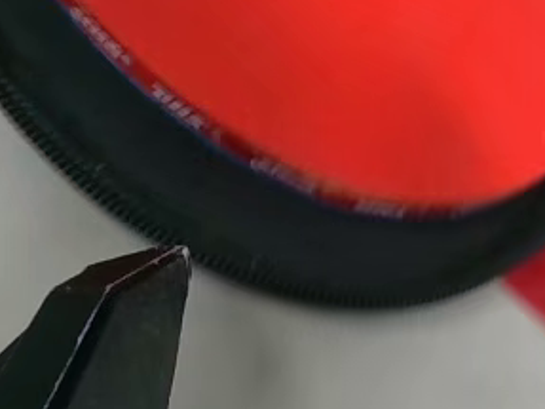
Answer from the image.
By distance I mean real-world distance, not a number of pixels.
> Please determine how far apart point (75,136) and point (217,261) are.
3.6 cm
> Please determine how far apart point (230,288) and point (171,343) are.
5.1 cm
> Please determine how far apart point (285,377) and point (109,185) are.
4.9 cm
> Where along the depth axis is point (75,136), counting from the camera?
14.4 cm
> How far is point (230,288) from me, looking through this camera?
14.8 cm
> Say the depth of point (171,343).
9.7 cm
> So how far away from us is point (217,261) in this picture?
14.4 cm
